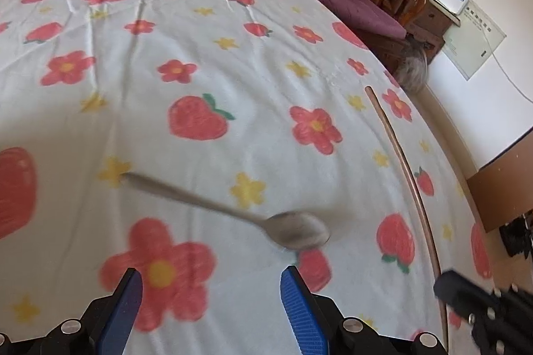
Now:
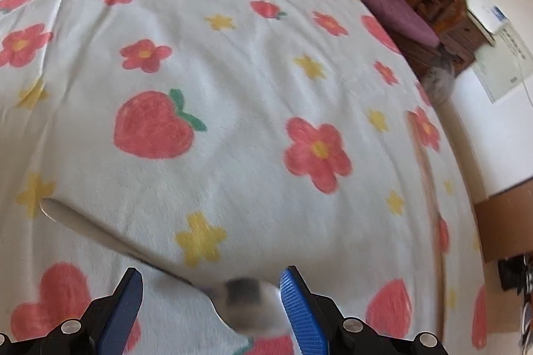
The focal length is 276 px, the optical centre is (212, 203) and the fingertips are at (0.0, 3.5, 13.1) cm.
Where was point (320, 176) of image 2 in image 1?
[321, 144]
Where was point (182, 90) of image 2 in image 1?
[212, 94]
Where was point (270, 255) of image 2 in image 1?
[298, 197]
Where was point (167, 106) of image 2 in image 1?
[203, 105]
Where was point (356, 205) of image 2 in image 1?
[350, 161]
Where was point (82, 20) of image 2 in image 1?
[117, 46]
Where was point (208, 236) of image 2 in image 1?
[252, 188]
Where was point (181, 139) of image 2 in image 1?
[220, 126]
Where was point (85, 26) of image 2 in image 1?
[121, 51]
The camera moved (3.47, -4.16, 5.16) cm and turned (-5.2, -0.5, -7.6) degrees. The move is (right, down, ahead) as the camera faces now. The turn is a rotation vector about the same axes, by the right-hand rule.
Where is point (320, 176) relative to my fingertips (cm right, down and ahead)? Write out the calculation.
Match in image 1: (321, 144)
Lens distortion: too large to triangulate
Depth by eye ≈ 16.7 cm
Right of the camera ≈ 6.9 cm
Down from the camera ≈ -1.7 cm
From the fingertips = (right, down, depth) - fingertips = (6.9, -1.7, 16.7) - (0.0, 3.5, 13.1) = (6.9, -5.2, 3.6) cm
Between the fingers? no
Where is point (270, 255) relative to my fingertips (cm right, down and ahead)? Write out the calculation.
Match in image 1: (298, 197)
Lens distortion: small
Without the rotation = (298, 197) rotated by (5.2, 0.5, 7.6) degrees = (303, 184)
Disparity in y = 184 - 255 = -71 px
Pixels from centre = 184 - 203 = -19 px
Depth = (focal length × move down - pixels from centre × move ahead) / disparity = (276 × (-4.16) - (-19) × 5.16) / (-71) = (-1148.16 - (-98.04)) / (-71) = -1050.12 / (-71) = 14.8 cm
Right of the camera = (x - centre x) × depth / focal length = (270 - 212) × 14.8 / 276 = 3.1 cm
Down from the camera = (y - centre y) × depth / focal length = (255 - 203) × 14.8 / 276 = 2.8 cm
From the fingertips = (right, down, depth) - fingertips = (3.1, 2.8, 14.8) - (0.0, 3.5, 13.1) = (3.1, -0.7, 1.7) cm
Between the fingers? no
